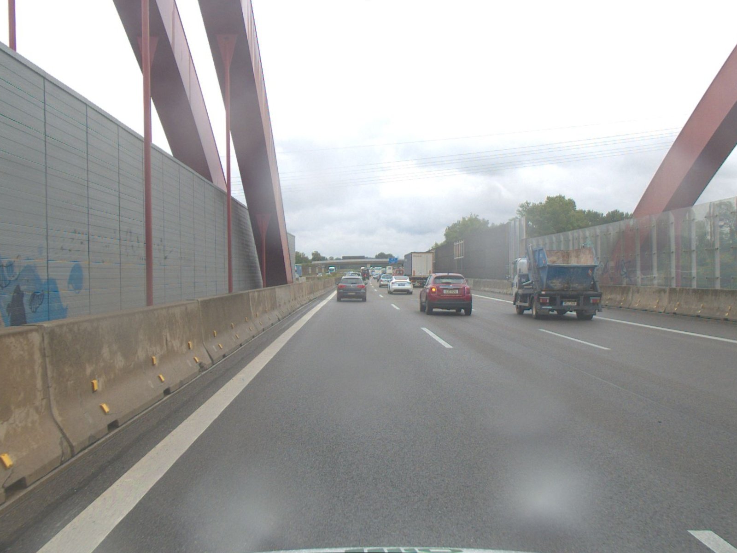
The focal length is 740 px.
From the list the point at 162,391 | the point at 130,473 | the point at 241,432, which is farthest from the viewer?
the point at 162,391

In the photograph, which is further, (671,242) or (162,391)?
(671,242)

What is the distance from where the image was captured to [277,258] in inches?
1475

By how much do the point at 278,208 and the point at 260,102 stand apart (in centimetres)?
722

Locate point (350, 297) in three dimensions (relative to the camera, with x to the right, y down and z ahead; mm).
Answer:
(-999, 1077, 41302)

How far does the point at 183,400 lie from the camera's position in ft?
29.7

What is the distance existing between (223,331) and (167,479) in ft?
26.2

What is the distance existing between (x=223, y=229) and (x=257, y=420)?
2246 centimetres

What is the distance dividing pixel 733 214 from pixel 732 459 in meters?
23.6

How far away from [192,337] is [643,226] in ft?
103

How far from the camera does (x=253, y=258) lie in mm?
38542

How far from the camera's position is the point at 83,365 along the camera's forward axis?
6.60m

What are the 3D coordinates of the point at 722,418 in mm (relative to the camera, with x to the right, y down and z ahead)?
(3898, 1485, 8219)

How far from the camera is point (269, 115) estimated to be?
30.3 meters

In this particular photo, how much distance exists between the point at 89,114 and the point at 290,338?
6.60 metres

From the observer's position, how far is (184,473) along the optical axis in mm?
5919

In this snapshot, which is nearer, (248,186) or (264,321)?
(264,321)

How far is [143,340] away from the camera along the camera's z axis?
8360 mm

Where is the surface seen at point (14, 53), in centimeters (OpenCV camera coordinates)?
(-532, -319, 1114)

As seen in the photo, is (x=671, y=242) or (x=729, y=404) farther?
(x=671, y=242)

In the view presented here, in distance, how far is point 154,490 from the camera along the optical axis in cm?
520

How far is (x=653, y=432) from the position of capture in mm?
7373

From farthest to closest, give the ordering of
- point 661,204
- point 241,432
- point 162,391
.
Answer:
point 661,204, point 162,391, point 241,432
